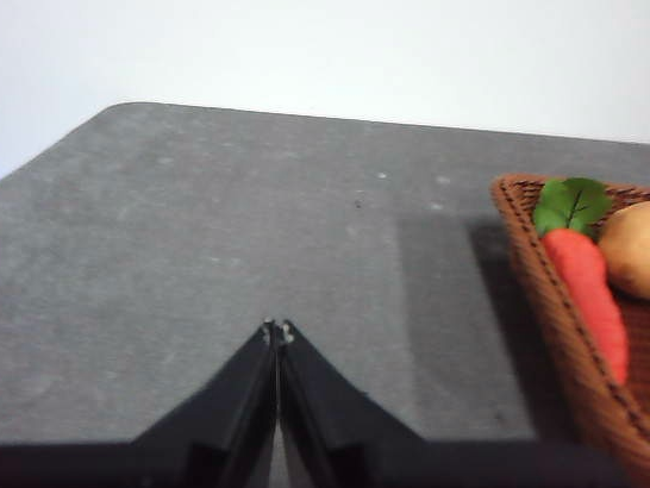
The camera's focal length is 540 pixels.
sideways and vertical correction to aim the gripper at the brown wicker basket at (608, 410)? 13.3 cm right, 7.3 cm down
Is the yellow potato to your left, gripper-wise? (Y/N) N
I want to know the distance between the gripper fingertips and the carrot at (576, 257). 29.8 cm
How far in front of the end effector tip, along its axis, is the yellow potato? 22.2 cm
